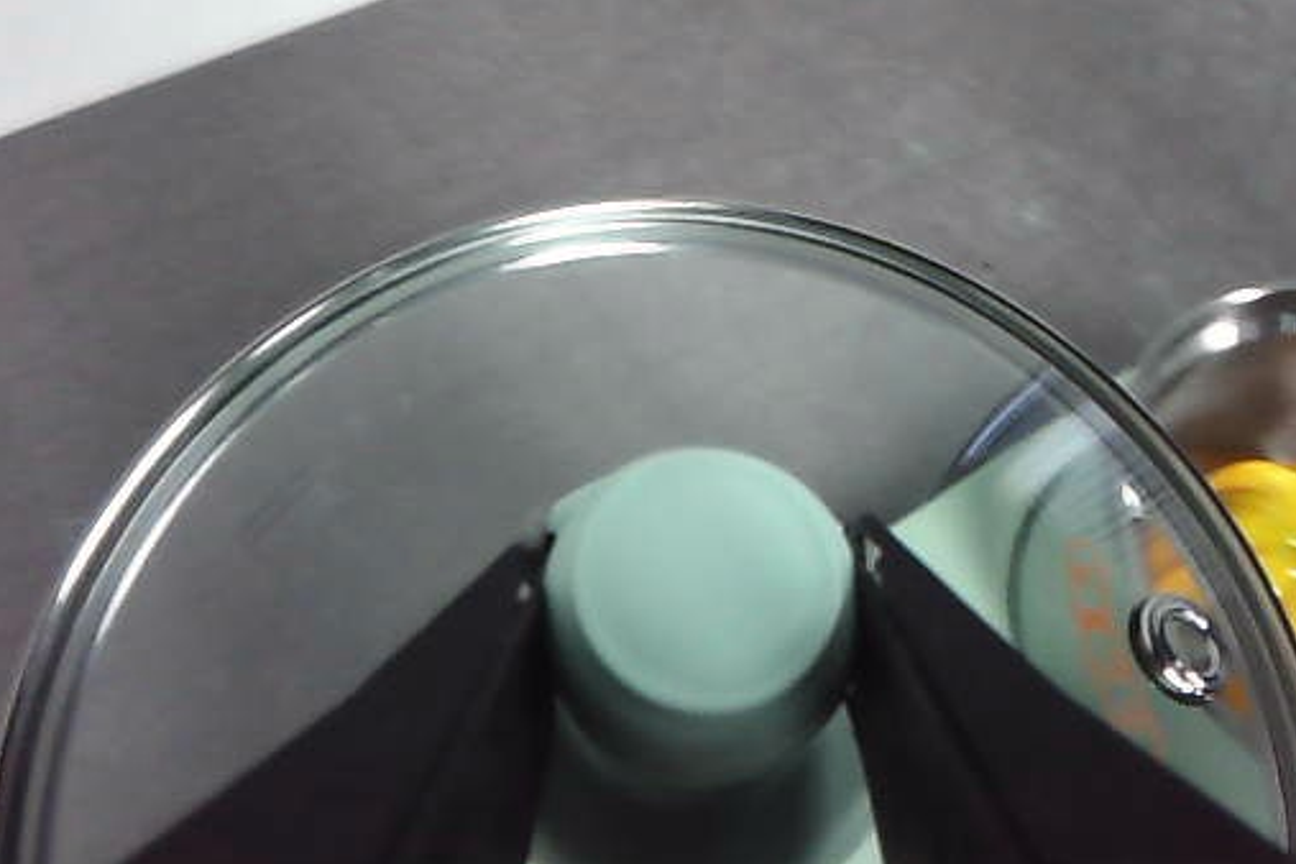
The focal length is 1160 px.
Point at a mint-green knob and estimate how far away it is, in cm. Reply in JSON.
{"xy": [696, 568], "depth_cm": 10.8}
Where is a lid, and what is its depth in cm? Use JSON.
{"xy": [407, 428], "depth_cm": 16.5}
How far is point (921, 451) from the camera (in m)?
0.174
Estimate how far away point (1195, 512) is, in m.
0.161
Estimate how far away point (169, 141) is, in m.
0.524
